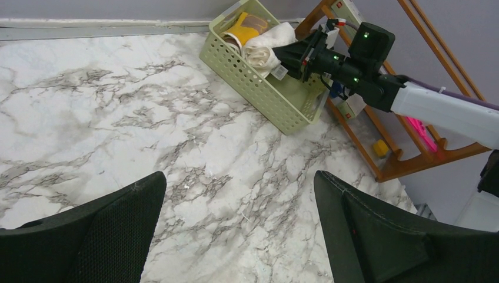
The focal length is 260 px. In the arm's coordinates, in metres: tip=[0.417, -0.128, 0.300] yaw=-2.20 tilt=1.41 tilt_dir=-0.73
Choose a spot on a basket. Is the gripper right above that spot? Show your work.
Basket: at (296, 114)
Spot straight below the gripper: (140, 240)
Gap right in the image: about 0.247 m
Gap up in the image: about 0.259 m
Image right, in the arm's axes = (cos(yaw), sin(yaw)) = (cos(-2.20), sin(-2.20)) = (-0.589, -0.808)
Image up, in the arm's axes = (-sin(yaw), cos(yaw)) = (0.808, -0.589)
Move = gap right * image right + gap up * image up = 0.247 * (-0.589, -0.808) + 0.259 * (0.808, -0.589) = (0.064, -0.352) m
Target = tip + move = (0.417, -0.128) + (0.064, -0.352) = (0.481, -0.480) m
Distance to move = sqrt(0.064^2 + (-0.352)^2) = 0.358 m
Lined up (within 0.02 m)? 0.358 >= 0.02, so no
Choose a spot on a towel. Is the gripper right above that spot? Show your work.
Towel: at (259, 55)
Spot straight below the gripper: (140, 240)
Gap right in the image: about 0.152 m
Gap up in the image: about 0.374 m
Image right, in the arm's axes = (cos(yaw), sin(yaw)) = (cos(-2.20), sin(-2.20)) = (-0.589, -0.808)
Image up, in the arm's axes = (-sin(yaw), cos(yaw)) = (0.808, -0.589)
Move = gap right * image right + gap up * image up = 0.152 * (-0.589, -0.808) + 0.374 * (0.808, -0.589) = (0.213, -0.343) m
Target = tip + move = (0.417, -0.128) + (0.213, -0.343) = (0.630, -0.471) m
Distance to move = sqrt(0.213^2 + (-0.343)^2) = 0.404 m
Lined up (within 0.02 m)? 0.404 >= 0.02, so no
